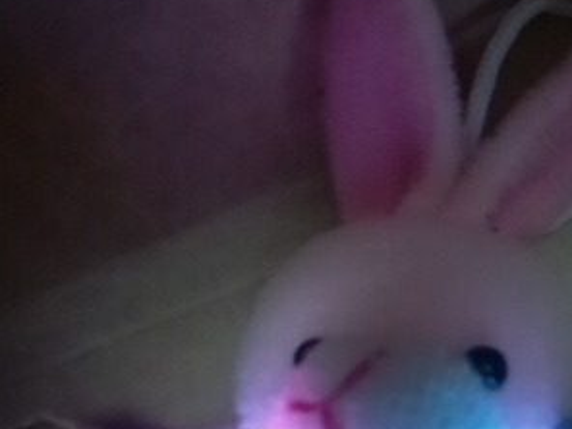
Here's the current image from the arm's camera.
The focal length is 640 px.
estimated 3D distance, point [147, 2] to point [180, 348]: 3.9cm
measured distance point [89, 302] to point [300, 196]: 2.8cm
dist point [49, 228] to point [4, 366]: 1.8cm
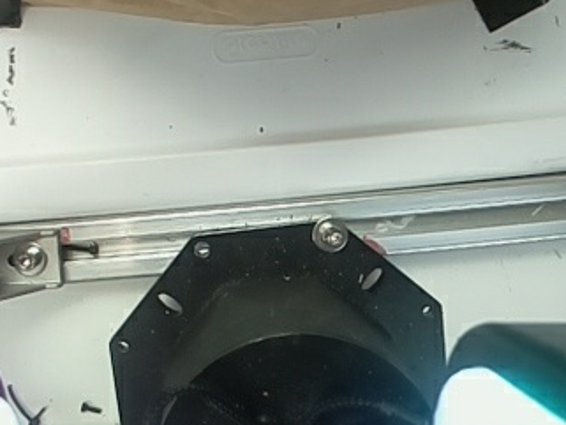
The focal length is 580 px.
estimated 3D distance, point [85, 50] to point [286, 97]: 10.3cm
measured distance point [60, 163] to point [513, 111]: 22.7cm
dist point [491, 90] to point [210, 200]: 14.8cm
